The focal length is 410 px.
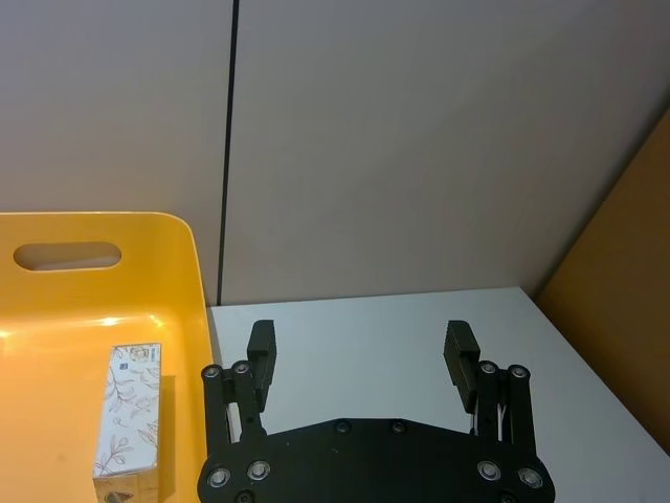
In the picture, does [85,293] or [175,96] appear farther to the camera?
[85,293]

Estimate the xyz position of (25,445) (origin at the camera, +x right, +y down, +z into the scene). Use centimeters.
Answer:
(-23.3, 14.5, 30.5)

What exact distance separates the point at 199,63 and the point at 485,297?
0.444 metres

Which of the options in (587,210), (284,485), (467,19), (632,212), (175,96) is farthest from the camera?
(587,210)

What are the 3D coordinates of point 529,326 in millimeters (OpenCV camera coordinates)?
(247, 97, 527)

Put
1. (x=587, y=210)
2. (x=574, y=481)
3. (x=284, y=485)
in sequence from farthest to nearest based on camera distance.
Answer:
(x=587, y=210)
(x=574, y=481)
(x=284, y=485)

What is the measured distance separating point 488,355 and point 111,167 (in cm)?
42.6

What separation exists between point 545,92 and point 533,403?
0.316m

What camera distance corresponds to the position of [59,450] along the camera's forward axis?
1.010 ft

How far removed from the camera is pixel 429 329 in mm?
487

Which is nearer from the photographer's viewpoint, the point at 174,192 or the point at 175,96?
the point at 175,96

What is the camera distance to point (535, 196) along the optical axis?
1.562 feet

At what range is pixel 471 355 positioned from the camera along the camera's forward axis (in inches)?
6.10

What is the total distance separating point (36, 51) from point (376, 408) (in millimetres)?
384

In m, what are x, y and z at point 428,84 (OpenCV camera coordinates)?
(0.078, -0.143, 0.351)

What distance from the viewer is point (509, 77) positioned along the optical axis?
367 millimetres

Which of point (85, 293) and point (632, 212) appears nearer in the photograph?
point (85, 293)

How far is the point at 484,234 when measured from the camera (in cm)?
49.4

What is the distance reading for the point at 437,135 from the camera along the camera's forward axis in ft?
1.268

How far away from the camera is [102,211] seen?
34.3cm

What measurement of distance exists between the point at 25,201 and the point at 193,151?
0.135 metres

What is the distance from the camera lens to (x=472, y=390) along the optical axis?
0.145 metres

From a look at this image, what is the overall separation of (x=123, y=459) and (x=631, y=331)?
1.681ft
